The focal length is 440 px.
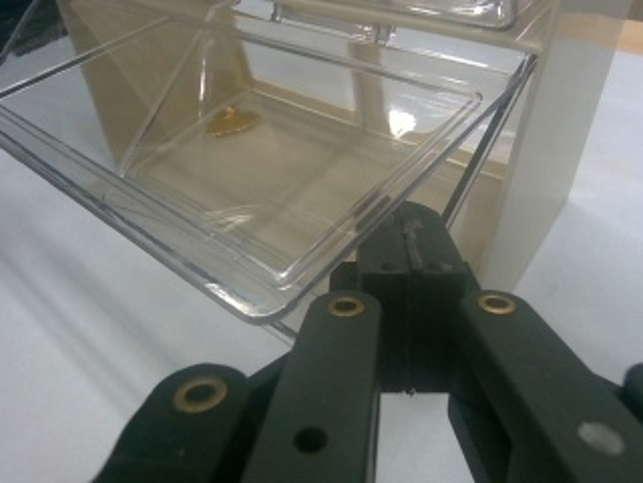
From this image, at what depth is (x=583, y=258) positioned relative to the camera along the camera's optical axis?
0.20m

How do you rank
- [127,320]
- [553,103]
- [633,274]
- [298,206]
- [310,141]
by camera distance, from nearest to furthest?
[553,103], [633,274], [127,320], [298,206], [310,141]

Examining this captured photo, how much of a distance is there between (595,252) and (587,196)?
0.04 meters

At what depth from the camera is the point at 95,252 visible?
0.27 m

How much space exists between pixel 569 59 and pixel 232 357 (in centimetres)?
17.8

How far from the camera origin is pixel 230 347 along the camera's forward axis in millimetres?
211

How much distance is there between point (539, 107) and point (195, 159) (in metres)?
0.24

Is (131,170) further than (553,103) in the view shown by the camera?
Yes

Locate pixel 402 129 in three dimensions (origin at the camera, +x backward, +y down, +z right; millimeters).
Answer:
(-279, -72, 53)

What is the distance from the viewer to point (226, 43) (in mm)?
324

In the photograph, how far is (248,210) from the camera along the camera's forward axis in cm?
26.5

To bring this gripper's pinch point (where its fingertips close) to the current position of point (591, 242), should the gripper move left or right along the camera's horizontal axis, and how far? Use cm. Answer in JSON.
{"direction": "right", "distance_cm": 11.8}

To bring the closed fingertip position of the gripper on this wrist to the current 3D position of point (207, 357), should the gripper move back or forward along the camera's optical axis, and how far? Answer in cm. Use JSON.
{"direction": "forward", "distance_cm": 9.8}

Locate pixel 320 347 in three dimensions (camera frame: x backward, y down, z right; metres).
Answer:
(-0.065, 0.016, 0.000)

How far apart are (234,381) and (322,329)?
0.61 inches

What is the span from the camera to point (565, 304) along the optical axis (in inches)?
7.51

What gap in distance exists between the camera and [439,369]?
8.3cm

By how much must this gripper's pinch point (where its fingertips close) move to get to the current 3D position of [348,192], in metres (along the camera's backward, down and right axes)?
(-0.148, -0.036, -0.003)

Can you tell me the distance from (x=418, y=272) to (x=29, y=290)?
0.26 m

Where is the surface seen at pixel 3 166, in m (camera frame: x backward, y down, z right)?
(-0.354, -0.057, -0.241)

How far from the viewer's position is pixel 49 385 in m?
0.22

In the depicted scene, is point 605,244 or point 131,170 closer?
point 605,244

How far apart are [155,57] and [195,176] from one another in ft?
0.27

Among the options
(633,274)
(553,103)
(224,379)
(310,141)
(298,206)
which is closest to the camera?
(224,379)

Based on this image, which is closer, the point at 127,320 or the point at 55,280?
the point at 127,320

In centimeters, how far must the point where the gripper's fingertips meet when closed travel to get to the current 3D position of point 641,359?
13.4

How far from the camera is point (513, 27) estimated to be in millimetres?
100
